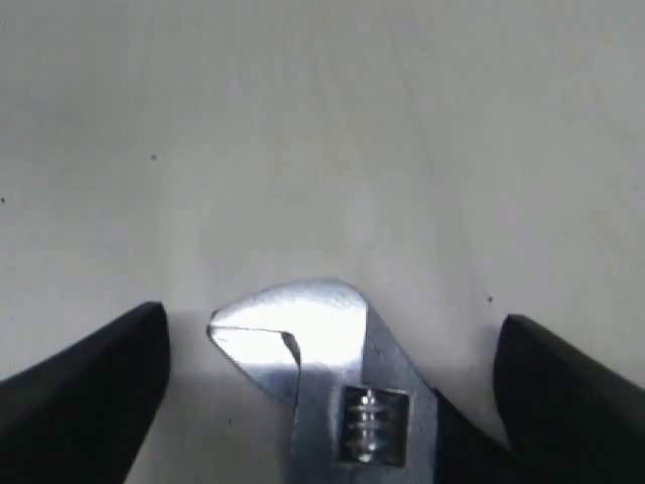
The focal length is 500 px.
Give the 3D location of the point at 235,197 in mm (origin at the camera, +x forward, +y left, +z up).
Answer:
(140, 24, 7)

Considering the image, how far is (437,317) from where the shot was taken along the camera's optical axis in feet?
0.435

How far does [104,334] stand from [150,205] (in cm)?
4.9

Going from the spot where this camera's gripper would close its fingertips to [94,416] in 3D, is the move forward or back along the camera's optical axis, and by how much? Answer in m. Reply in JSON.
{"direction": "back", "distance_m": 0.035}

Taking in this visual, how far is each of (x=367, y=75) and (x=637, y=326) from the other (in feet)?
0.340

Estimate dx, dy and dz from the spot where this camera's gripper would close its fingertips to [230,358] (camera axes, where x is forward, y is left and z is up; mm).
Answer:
(3, 24, 0)

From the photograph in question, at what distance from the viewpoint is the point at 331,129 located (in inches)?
5.83

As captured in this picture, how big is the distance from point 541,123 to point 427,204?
45 mm

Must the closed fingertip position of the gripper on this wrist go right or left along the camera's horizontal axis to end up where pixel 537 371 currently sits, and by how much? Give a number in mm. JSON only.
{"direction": "right", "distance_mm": 41}

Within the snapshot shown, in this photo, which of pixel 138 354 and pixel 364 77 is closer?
pixel 138 354

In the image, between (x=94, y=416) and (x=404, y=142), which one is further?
(x=404, y=142)

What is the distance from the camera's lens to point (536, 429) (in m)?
0.100

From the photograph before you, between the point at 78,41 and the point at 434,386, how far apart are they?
0.143 metres

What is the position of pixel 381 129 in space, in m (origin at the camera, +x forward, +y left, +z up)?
(0.149, -0.018, 0.027)

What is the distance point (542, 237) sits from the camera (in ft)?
0.463

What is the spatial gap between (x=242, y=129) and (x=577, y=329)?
108 mm

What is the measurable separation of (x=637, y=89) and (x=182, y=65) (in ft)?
0.465

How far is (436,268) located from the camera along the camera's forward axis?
0.448 ft

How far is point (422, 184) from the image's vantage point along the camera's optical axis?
0.144m

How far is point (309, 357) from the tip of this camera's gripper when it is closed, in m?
0.005

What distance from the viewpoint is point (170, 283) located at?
13.1 centimetres

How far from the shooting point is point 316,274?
0.134m

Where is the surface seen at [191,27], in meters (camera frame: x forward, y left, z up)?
(0.156, 0.040, 0.060)

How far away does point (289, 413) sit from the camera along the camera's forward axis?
123 millimetres
